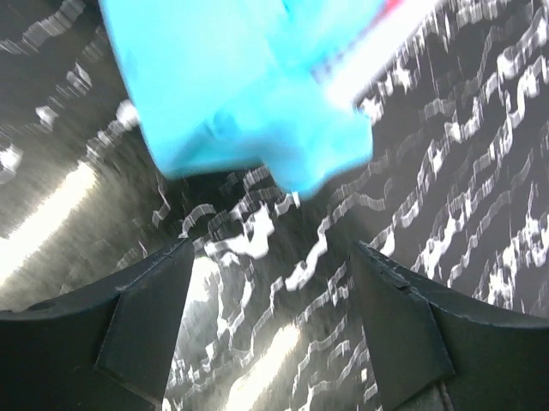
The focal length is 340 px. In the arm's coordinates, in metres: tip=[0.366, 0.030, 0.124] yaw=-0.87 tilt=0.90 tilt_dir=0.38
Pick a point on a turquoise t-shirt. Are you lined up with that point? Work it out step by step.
Turquoise t-shirt: at (240, 86)
Spot straight below the gripper: (217, 230)
Error right in the picture ≈ -0.015 m, ignoring height (the point only appears right of the landing spot because of the viewpoint)
Error up in the picture ≈ 0.071 m
Picture right, in the arm's axes = (cos(yaw), sin(yaw)) = (cos(-0.87), sin(-0.87)) = (0.645, -0.764)
Picture up, in the arm's axes = (-sin(yaw), cos(yaw)) = (0.764, 0.645)
Move = error right × picture right + error up × picture up = -0.015 × (0.645, -0.764) + 0.071 × (0.764, 0.645) = (0.045, 0.057) m
New position = tip + move = (0.366, 0.030) + (0.045, 0.057) = (0.411, 0.087) m
Distance to move = √(0.045² + 0.057²) = 0.073 m
Lined up (within 0.02 m)? 0.073 ≥ 0.02, so no
